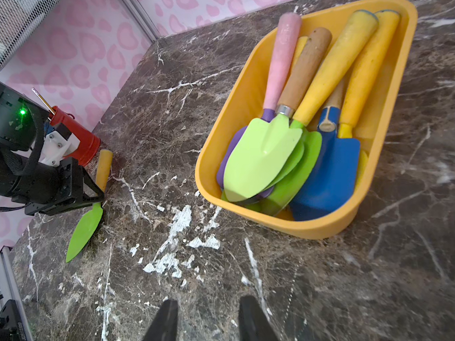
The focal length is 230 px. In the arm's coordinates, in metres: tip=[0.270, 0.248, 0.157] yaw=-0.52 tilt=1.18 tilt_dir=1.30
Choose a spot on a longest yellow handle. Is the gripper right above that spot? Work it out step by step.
Longest yellow handle: pixel (360, 26)
Where the gripper would land: (291, 340)
Error right in the image ~ 0.131 m
Error up in the image ~ 0.212 m
Image right, in the arm's axes = (cos(yaw), sin(yaw)) = (cos(-0.52), sin(-0.52)) = (0.868, -0.497)
Image up, in the arm's axes = (-sin(yaw), cos(yaw)) = (0.497, 0.868)
Move = error right * image right + error up * image up = 0.131 * (0.868, -0.497) + 0.212 * (0.497, 0.868) = (0.219, 0.119) m
Goal = tip + move = (0.270, 0.248) + (0.219, 0.119) = (0.489, 0.367) m
Length of the move = sqrt(0.219**2 + 0.119**2) = 0.249 m
Lined up (within 0.02 m)? 0.249 >= 0.02, so no
